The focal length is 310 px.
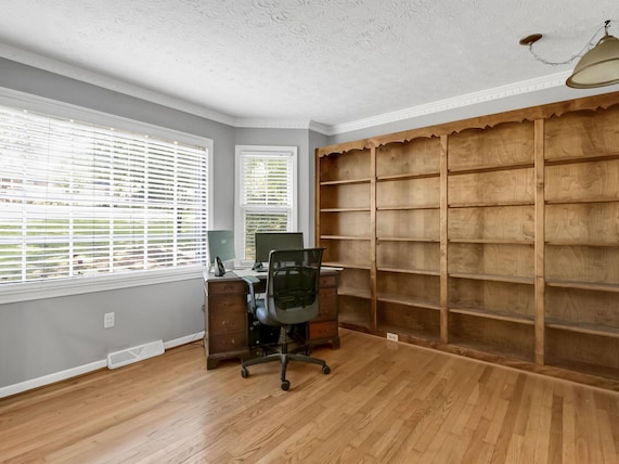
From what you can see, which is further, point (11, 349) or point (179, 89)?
point (179, 89)

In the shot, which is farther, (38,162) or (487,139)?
(487,139)

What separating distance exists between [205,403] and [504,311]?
2.76 meters

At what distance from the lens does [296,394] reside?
2271mm

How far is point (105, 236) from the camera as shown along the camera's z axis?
2.78 metres

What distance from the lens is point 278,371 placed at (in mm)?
2642

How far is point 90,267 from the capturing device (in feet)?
8.81

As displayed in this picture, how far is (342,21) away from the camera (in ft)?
6.39

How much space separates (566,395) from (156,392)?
3049 mm

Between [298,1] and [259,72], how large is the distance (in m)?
0.91

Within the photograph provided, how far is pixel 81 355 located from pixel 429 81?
3.85 metres

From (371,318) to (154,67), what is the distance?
3.21m

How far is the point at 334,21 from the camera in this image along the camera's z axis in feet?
6.39

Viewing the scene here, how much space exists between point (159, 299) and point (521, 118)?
375 centimetres

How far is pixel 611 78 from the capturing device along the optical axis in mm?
1648

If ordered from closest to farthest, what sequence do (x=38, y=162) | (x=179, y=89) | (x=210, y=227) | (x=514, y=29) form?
(x=514, y=29)
(x=38, y=162)
(x=179, y=89)
(x=210, y=227)

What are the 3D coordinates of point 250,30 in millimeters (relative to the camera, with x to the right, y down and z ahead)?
(-388, -1335, 2044)

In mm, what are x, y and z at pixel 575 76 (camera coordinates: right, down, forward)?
(1437, -841, 1643)

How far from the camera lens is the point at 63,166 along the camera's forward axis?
2542 mm

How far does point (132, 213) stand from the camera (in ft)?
9.66

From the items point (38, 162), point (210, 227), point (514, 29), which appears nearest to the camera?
point (514, 29)

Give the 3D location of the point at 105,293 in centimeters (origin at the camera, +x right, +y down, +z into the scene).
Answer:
(-180, 54, 274)

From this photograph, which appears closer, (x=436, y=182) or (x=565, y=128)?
(x=565, y=128)
